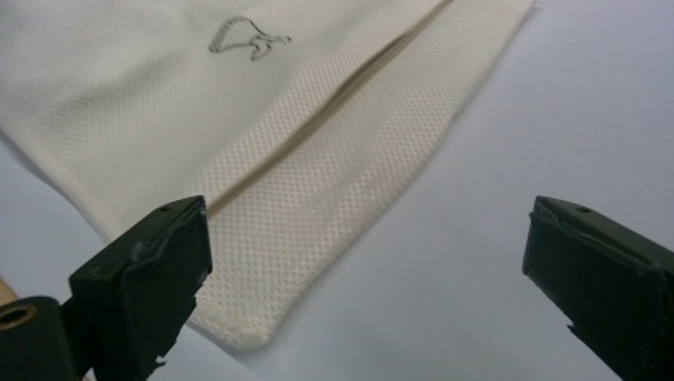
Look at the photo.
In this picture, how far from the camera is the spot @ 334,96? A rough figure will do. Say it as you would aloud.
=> Two hundred forty-seven millimetres
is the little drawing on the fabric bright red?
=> no, it's dark
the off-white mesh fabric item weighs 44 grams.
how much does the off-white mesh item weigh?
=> 44 grams
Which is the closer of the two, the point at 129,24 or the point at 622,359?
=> The point at 622,359
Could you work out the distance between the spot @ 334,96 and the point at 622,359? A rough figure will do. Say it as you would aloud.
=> Two hundred thirteen millimetres
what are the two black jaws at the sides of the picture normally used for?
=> they're used for gripping and picking things up.
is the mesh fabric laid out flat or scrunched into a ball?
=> laid out flat
